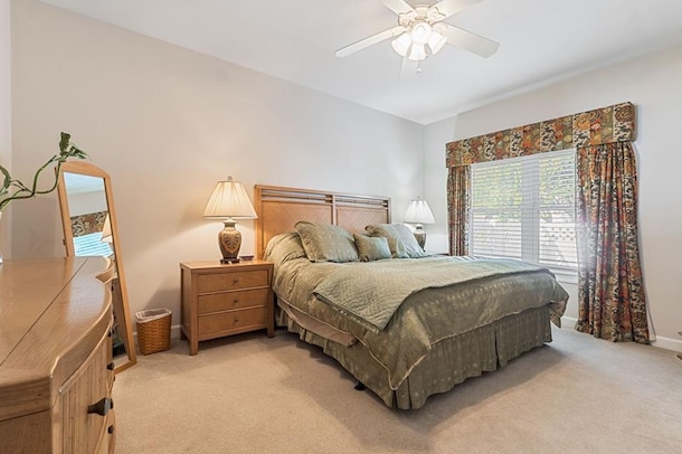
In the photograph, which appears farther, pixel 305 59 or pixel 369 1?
pixel 305 59

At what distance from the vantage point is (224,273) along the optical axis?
265 cm

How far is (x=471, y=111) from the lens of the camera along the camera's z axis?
14.0 feet

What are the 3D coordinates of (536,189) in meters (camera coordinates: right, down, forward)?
(2.35, -0.45, 3.67)

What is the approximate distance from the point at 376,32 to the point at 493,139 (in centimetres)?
219

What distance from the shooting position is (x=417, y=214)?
4.37 metres

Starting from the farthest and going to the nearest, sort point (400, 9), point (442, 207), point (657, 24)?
point (442, 207)
point (657, 24)
point (400, 9)

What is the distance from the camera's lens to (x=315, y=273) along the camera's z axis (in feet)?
8.18

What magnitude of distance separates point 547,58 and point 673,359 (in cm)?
285

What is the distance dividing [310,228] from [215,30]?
6.21ft

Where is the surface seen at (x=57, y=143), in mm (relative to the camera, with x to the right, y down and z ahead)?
(-2145, -632, 2398)

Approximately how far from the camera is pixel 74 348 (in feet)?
1.55

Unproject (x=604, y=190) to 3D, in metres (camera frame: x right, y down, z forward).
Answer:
(2.62, -0.36, 3.02)

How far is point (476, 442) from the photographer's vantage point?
5.03 feet

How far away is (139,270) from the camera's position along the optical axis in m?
2.74

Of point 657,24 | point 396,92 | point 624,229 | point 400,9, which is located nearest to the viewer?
point 400,9

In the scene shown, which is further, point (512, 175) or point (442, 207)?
point (442, 207)

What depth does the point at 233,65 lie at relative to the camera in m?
3.20

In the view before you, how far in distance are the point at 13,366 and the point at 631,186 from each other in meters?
4.08

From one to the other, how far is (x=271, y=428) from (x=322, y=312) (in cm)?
78

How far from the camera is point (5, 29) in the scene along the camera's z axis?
2122 mm

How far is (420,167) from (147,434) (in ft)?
14.9

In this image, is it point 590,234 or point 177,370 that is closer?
point 177,370
